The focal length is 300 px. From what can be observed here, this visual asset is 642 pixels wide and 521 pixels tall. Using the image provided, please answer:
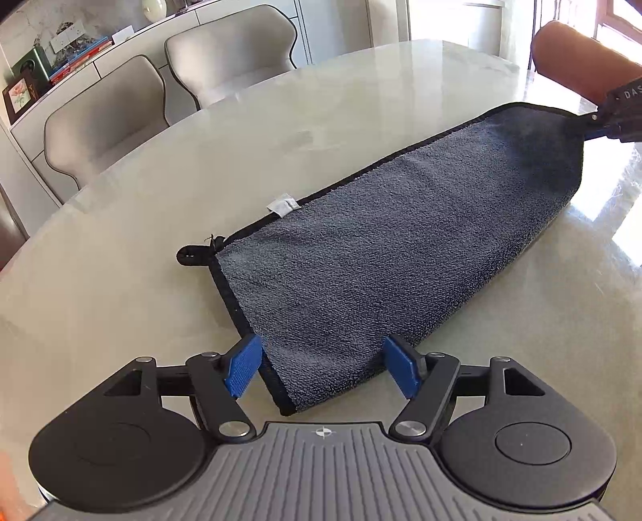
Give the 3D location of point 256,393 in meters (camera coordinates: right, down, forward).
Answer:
(-0.040, 0.073, 0.166)

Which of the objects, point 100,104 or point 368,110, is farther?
point 100,104

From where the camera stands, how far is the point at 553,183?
0.201 meters

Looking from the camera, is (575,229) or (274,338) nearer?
(274,338)

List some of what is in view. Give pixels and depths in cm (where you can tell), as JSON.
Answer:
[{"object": "white label", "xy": [283, 204], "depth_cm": 23.3}, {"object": "pale table", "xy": [160, 240], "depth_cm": 25.6}, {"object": "grey towel", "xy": [381, 249], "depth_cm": 19.1}, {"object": "white sideboard", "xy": [67, 101]}]

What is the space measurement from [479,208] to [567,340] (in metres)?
0.115

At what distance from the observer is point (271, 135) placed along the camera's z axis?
328 mm

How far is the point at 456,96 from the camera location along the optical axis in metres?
0.339

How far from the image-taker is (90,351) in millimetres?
198

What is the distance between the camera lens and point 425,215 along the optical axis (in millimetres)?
201

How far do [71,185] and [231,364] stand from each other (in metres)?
1.299

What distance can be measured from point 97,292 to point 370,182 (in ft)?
0.903

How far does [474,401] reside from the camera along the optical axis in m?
0.140

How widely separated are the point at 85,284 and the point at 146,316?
116 millimetres

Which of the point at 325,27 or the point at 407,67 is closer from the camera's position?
the point at 407,67

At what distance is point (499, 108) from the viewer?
273 mm

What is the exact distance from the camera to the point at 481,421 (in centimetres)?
5.8

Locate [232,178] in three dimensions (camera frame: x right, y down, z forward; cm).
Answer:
(-9.3, -9.4, 28.9)
